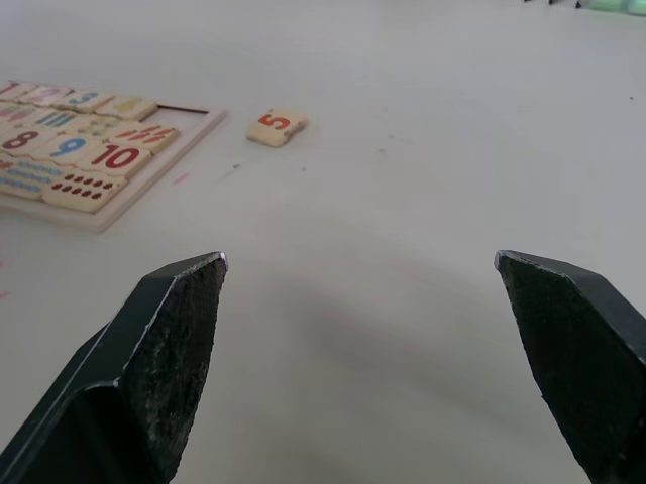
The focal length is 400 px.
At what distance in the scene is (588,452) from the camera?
67mm

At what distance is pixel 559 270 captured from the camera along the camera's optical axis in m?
0.077

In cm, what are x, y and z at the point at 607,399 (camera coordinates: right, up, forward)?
(4.5, -2.6, 6.3)

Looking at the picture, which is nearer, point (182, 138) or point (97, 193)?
point (97, 193)

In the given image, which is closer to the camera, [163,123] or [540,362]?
[540,362]

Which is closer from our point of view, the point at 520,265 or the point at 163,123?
the point at 520,265

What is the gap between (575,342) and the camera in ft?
0.230

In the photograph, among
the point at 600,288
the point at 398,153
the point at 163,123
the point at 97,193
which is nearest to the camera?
the point at 600,288

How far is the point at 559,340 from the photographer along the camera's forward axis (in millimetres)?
75

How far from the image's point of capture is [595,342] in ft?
0.214

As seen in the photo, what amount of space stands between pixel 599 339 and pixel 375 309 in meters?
0.085

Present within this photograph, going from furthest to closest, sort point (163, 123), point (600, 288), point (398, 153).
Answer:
point (163, 123), point (398, 153), point (600, 288)

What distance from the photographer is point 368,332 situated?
5.40 inches

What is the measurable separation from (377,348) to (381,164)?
0.392 feet

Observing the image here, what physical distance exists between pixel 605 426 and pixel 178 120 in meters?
0.271

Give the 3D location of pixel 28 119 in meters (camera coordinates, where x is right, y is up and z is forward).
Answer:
(-0.203, 0.082, 0.268)

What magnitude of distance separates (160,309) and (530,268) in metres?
0.075

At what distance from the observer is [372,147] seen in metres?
0.233

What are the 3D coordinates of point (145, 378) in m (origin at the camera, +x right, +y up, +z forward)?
(-0.028, -0.022, 0.061)

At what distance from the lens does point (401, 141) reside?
23.7 cm

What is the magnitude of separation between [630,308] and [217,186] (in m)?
0.188

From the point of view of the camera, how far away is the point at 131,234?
7.35 inches

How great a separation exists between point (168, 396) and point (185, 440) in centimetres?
1.2
